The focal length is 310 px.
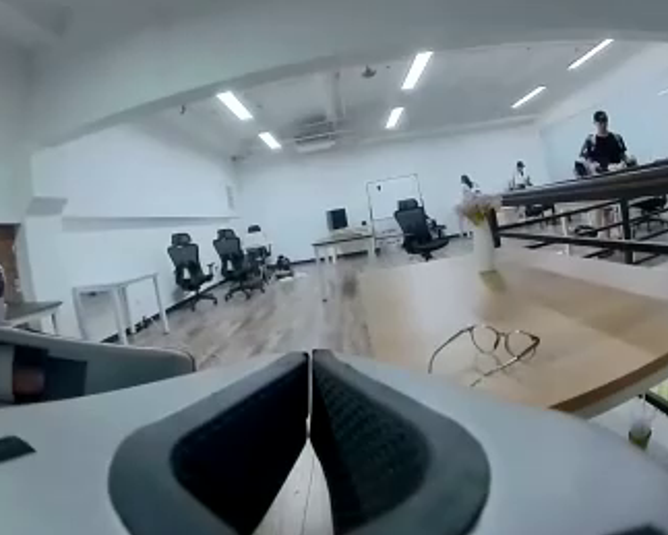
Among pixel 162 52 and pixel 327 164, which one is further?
pixel 327 164

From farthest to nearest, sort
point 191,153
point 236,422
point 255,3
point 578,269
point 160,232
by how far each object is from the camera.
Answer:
point 191,153, point 160,232, point 255,3, point 578,269, point 236,422

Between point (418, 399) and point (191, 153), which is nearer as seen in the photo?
point (418, 399)

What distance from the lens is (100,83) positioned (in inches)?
70.19

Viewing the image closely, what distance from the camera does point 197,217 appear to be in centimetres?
500.4

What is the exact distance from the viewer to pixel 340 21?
1.657m

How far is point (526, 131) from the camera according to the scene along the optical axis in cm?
473.5

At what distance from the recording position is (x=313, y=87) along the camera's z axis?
4173 mm

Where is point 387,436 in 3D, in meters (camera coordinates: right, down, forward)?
(0.014, 0.045, 0.080)

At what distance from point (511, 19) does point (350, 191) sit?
3706 mm

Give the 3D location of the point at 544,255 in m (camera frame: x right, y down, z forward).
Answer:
(0.827, -0.019, 1.116)

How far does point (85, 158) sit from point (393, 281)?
3.421 meters

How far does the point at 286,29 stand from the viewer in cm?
167.8

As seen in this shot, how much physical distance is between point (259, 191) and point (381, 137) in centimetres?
232.1

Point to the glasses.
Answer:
(484, 343)

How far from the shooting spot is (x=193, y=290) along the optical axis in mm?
4347

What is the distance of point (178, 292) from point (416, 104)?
495.6 centimetres

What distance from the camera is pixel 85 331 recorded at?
2.618 meters
